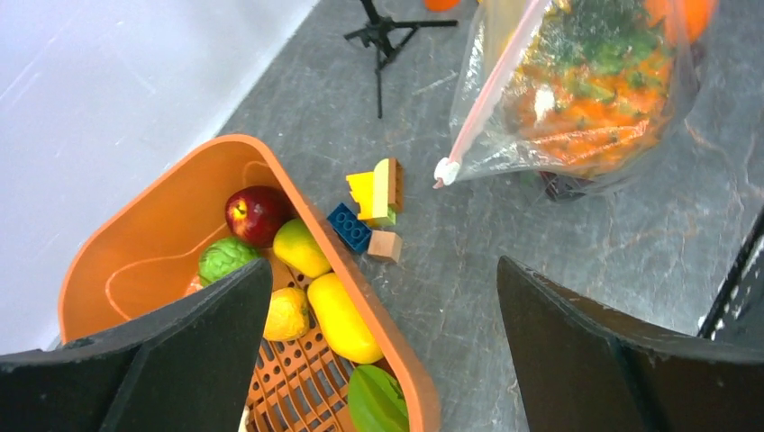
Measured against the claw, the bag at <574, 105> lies right.
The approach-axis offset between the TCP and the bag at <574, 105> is 4.8 inches.
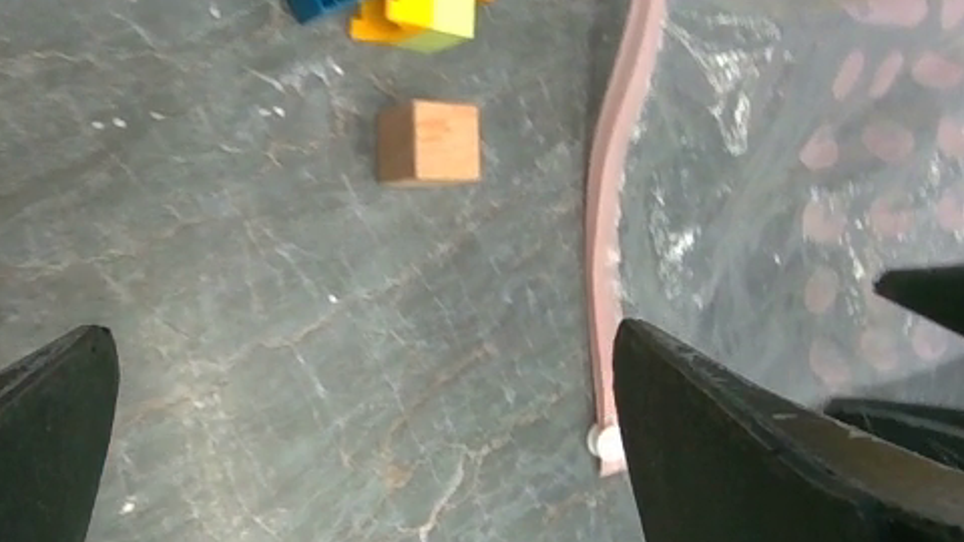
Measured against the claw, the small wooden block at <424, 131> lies right.
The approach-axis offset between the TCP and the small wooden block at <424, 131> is 6.2 inches.
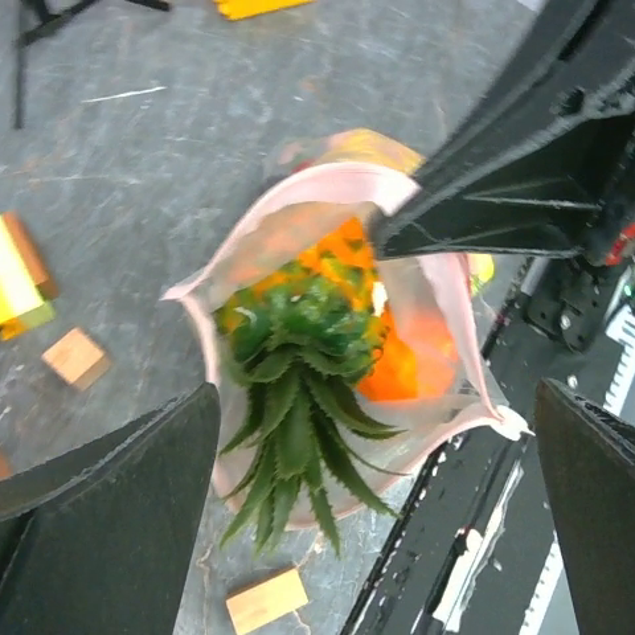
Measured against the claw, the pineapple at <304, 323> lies left.
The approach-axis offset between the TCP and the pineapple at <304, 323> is 3.2 inches.
